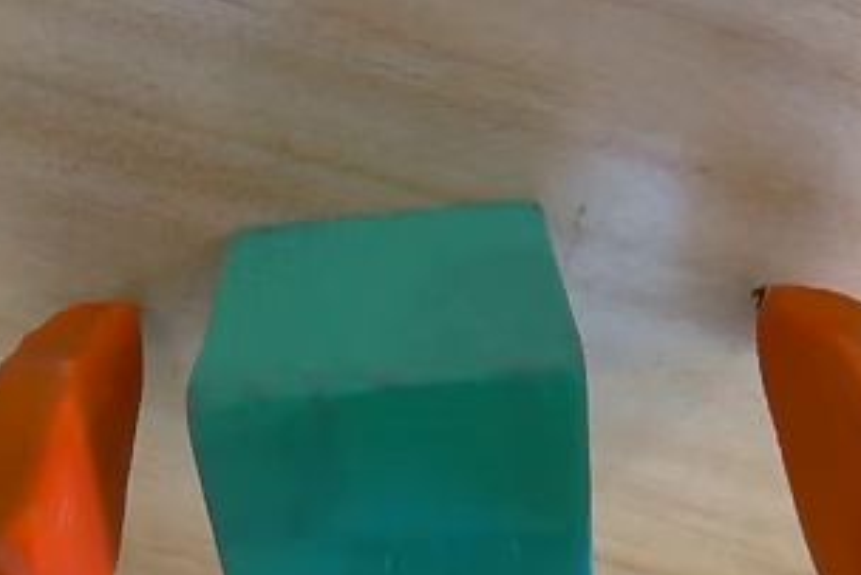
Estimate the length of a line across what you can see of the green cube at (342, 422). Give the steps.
Physical size: about 4.0 cm
Edges: (190, 433), (588, 406)
Size in pixels = sqrt((588 - 190)^2 + (433 - 406)^2) = 399 px
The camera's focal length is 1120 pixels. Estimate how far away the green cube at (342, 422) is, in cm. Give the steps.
Distance = focal length * physical size / size in pixels = 1120 * 4.0 / 399 = 11.2 cm
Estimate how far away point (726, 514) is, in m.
0.171
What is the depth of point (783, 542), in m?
0.173
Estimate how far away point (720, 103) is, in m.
0.140
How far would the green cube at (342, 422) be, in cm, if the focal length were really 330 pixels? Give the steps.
Distance = focal length * physical size / size in pixels = 330 * 4.0 / 399 = 3.3 cm
